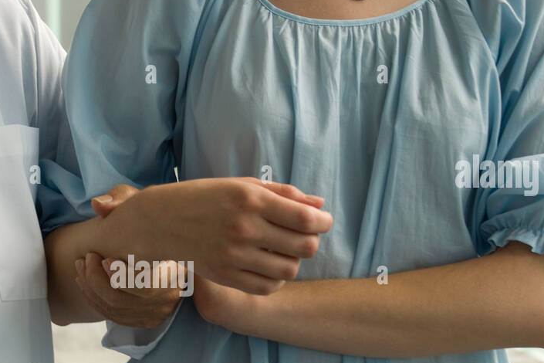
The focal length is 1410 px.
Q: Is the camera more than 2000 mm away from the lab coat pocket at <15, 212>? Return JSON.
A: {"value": false}
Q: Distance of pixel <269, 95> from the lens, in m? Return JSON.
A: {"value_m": 0.988}
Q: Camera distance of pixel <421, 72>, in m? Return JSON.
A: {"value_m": 0.990}
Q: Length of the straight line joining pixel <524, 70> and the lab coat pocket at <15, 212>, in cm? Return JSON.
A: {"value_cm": 38.3}
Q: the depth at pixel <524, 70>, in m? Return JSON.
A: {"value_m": 0.987}
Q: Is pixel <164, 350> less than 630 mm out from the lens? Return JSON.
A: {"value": false}
